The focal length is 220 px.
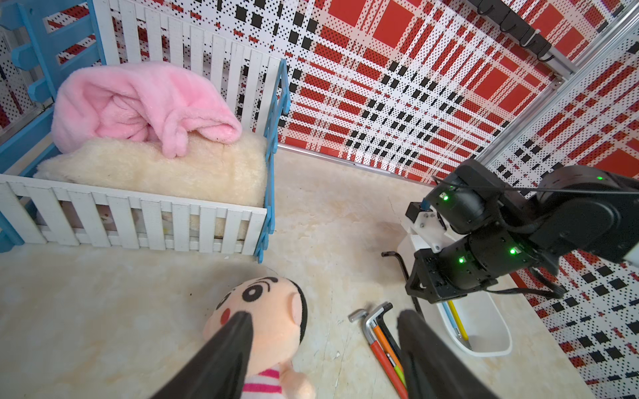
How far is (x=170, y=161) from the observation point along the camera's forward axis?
0.30m

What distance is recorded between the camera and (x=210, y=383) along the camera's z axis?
0.06 m

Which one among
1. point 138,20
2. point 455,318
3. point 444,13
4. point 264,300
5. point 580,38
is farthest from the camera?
point 580,38

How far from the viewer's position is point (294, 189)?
516 millimetres

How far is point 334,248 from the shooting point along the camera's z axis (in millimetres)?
452

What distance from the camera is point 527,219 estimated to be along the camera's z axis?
22.1 cm

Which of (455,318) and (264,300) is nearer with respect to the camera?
(264,300)

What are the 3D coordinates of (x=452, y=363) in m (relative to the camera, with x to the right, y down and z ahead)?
(0.037, 0.045, 0.064)

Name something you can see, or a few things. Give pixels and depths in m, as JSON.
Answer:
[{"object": "fluffy pink blanket", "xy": [138, 104], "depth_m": 0.276}]

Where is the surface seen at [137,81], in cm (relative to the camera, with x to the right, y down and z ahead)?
(-21.3, -12.4, 25.6)

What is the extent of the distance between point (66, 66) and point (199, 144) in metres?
0.17

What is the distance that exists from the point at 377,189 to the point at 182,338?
0.55 meters

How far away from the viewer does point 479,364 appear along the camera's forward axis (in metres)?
0.42

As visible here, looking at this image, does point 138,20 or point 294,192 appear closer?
point 138,20

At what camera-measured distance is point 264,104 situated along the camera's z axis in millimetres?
448

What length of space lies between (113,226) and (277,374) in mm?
260

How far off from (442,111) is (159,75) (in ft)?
2.29

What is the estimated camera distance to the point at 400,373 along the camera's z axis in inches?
13.18
